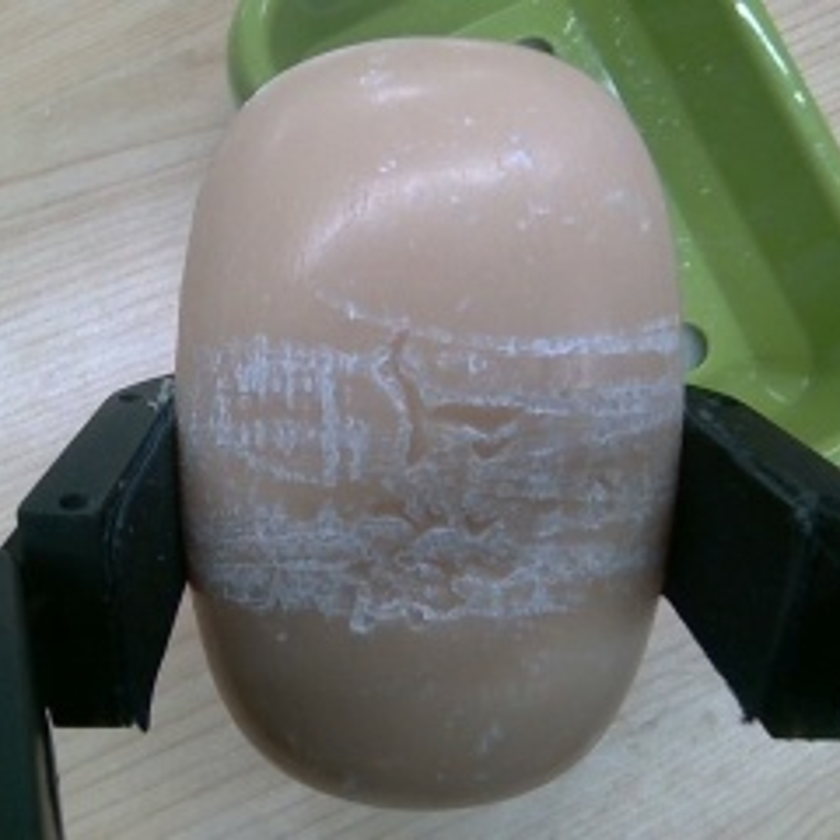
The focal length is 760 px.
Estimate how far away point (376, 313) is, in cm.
6.4
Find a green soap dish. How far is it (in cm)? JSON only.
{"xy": [806, 320], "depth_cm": 14.9}
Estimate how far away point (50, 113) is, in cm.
16.4
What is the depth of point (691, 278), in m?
0.16
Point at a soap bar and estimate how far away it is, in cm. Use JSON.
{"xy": [428, 369], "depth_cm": 6.4}
